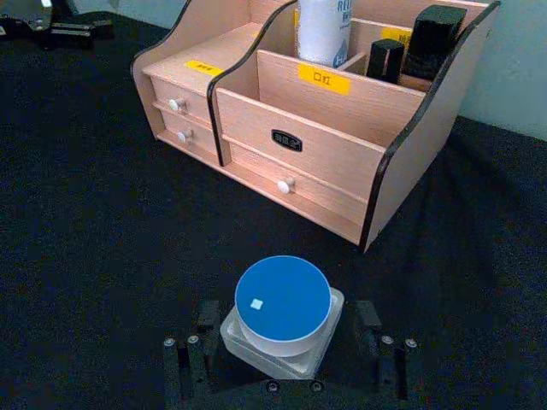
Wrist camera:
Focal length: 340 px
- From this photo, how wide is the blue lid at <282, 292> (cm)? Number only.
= 5.2
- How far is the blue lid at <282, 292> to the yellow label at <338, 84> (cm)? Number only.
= 17.7
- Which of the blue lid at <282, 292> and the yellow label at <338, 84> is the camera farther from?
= yellow label
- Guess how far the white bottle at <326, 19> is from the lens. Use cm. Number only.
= 26.2
